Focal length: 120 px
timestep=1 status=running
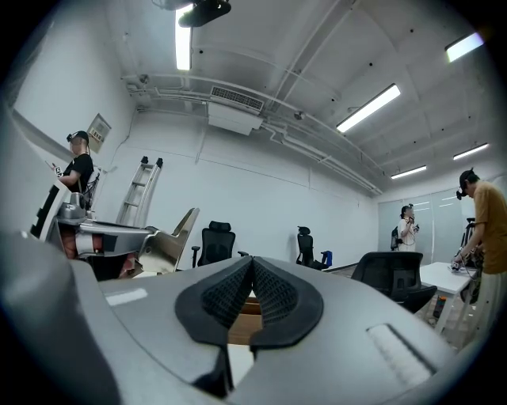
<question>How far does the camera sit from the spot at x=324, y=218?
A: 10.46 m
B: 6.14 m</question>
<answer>B</answer>
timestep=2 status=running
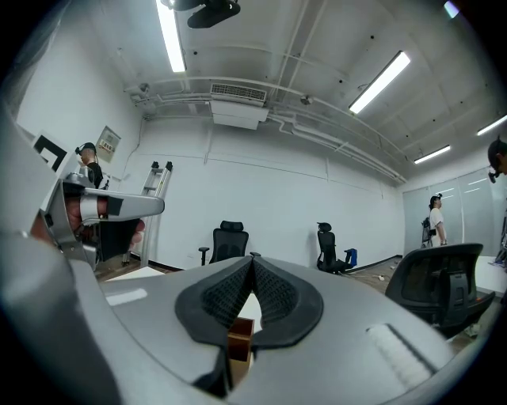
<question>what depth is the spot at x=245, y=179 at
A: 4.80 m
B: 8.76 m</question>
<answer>A</answer>
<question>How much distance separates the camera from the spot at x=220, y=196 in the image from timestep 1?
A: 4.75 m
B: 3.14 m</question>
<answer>A</answer>
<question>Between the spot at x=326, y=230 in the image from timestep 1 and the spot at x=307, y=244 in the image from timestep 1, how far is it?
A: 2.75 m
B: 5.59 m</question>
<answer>A</answer>
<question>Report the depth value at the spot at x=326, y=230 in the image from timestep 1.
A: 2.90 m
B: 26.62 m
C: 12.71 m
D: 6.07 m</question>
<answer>D</answer>
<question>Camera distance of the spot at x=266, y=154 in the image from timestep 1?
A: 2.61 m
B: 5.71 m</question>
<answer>B</answer>
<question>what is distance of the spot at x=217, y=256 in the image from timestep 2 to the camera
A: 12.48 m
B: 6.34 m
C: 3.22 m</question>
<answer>C</answer>
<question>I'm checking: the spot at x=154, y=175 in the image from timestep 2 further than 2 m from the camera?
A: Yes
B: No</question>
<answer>A</answer>
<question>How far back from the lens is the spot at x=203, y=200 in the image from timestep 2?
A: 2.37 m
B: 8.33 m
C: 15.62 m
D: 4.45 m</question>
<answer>D</answer>
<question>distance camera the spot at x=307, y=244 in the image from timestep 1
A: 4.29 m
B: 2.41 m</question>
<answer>A</answer>
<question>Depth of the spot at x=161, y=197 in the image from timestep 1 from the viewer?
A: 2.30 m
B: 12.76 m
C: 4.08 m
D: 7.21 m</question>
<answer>C</answer>
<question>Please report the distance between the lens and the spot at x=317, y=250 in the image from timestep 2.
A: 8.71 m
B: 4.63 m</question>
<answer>B</answer>
